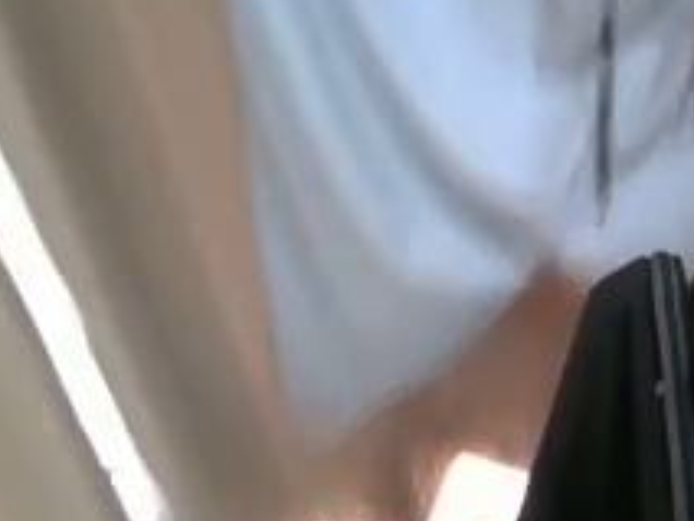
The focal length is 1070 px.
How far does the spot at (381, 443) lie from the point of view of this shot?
109.2 cm
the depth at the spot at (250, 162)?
80.1 cm
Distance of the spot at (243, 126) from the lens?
82.2 cm
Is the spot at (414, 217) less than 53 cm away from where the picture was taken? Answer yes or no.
No
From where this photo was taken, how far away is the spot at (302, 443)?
107.8 cm
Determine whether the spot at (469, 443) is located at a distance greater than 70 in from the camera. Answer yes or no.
No
